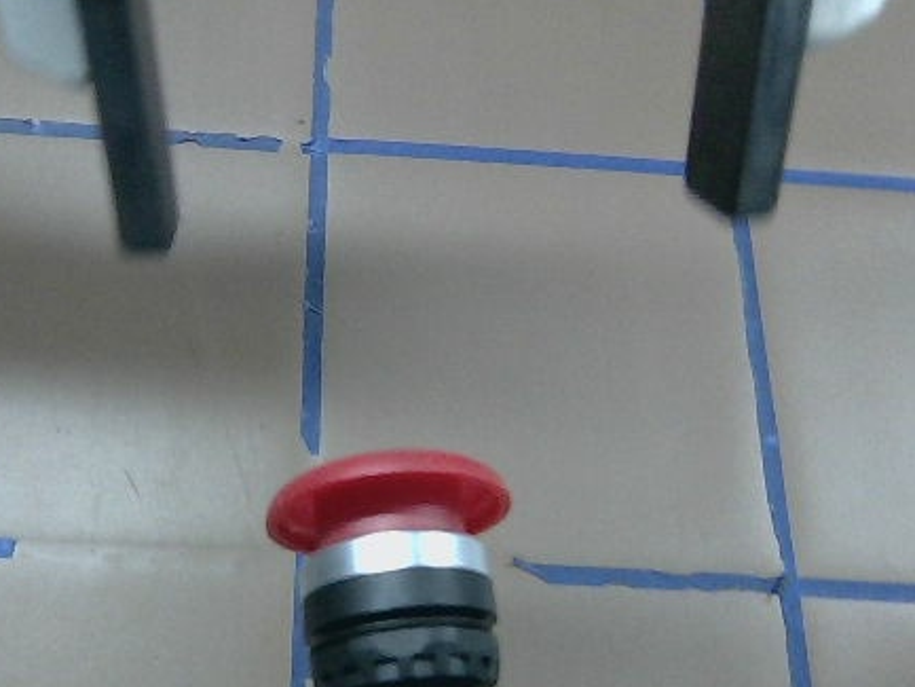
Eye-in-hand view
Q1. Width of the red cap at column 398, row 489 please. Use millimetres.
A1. 13mm

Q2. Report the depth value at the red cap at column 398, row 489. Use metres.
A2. 0.162m

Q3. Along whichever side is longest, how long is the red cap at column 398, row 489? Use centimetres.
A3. 4.0cm

